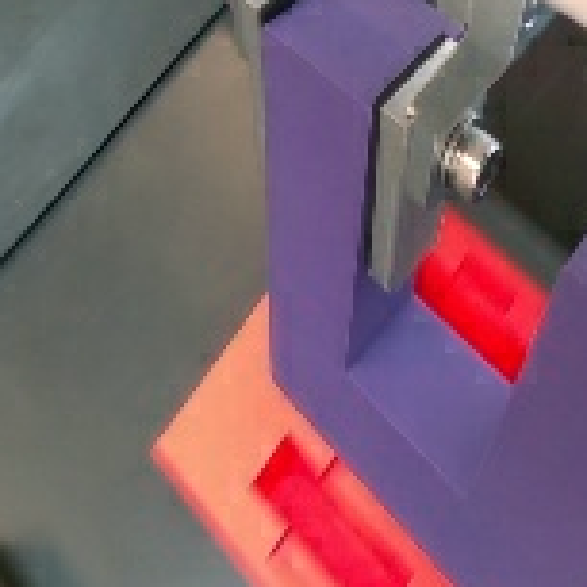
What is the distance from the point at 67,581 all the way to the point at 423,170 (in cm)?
40.8

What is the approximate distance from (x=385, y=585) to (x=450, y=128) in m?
0.32

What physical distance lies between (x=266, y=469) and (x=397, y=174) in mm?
301

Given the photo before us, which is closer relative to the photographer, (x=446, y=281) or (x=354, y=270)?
(x=354, y=270)

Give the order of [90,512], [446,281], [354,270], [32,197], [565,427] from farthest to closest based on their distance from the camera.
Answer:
[32,197] → [90,512] → [446,281] → [354,270] → [565,427]

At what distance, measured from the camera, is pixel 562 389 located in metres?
0.10

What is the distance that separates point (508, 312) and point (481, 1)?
0.32 meters

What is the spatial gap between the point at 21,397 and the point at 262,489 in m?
0.22

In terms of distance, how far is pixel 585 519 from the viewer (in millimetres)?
113

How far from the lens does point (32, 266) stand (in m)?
0.52

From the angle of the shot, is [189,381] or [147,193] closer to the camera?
[189,381]

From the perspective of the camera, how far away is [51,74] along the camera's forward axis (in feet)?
1.72

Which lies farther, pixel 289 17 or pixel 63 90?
pixel 63 90

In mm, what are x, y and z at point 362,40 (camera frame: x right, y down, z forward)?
(14, -38, 120)

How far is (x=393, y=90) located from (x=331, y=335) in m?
0.06

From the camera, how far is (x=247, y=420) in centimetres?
39.6

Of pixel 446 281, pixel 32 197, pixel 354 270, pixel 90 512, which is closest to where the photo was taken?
pixel 354 270

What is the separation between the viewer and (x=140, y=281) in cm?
50.0

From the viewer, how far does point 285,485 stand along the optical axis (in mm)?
416

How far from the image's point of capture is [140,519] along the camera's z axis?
437 millimetres

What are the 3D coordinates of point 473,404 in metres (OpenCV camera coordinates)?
(0.047, 0.022, 0.154)

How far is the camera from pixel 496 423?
152 millimetres

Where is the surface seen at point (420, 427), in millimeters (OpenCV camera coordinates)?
(32, 26, 152)
